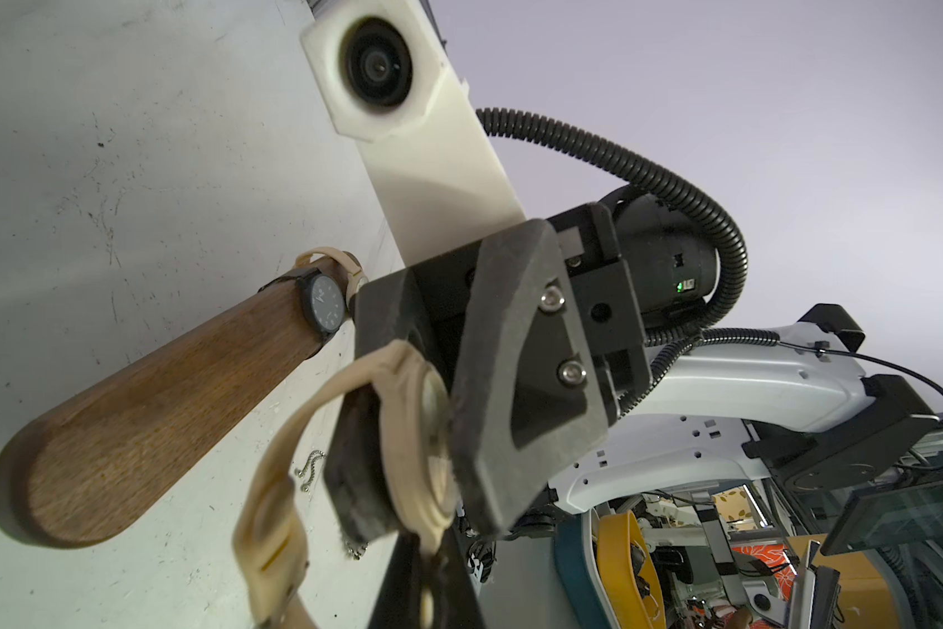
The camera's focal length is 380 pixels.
**Question:** Is the pointing axis of your fingers within 51 mm of the black watch? True or false?
**Answer:** False.

**Question:** In this image, is the stand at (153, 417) less than 70 mm from the tips of the fingers? True or false?
**Answer:** False.

